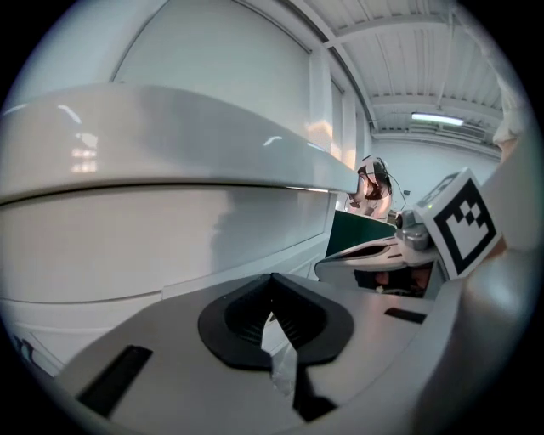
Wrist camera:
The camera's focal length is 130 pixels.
Which of these is closer to the viewer: the spot at (259,103) or the spot at (235,100)?
The spot at (235,100)
farther from camera: the spot at (336,128) or the spot at (365,134)?
The spot at (365,134)
How far does the spot at (335,194) lie from the point of view of this shot?
27.6 cm
Taking depth into account, what's the distance between the spot at (286,127) and the spot at (259,103)?
29.5 cm
Checking: how far is the spot at (335,194) from the spot at (336,128)?
185.9 cm
